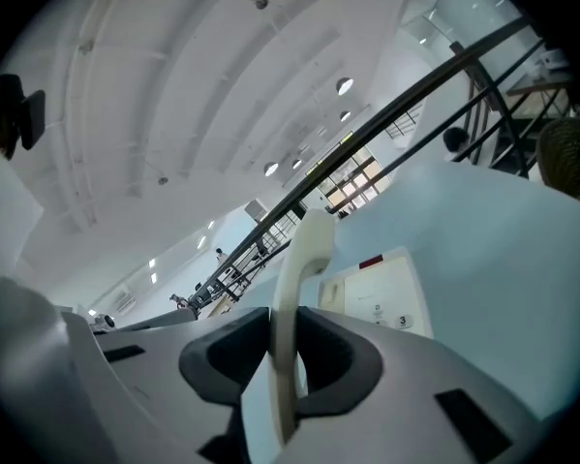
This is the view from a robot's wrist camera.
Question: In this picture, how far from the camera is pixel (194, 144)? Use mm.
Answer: 2989 millimetres

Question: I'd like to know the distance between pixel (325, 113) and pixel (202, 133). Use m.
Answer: 4.574 metres

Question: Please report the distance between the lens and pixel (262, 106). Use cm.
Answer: 338.3 centimetres

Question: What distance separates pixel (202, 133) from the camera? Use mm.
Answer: 2905 millimetres

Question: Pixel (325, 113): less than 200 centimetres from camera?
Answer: no

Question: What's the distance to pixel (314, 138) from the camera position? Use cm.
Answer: 566.6 centimetres

